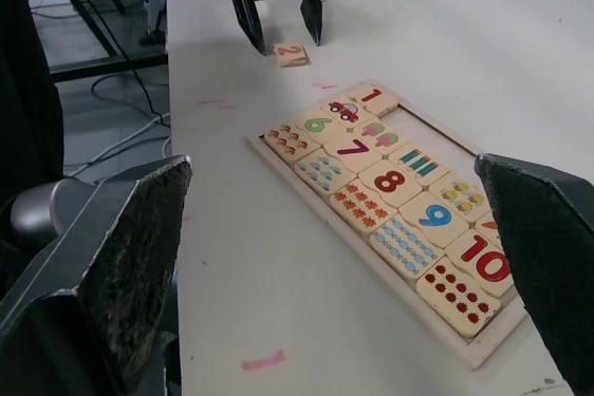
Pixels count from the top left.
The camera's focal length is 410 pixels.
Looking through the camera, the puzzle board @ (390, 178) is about 267mm away.
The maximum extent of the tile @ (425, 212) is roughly 34mm.
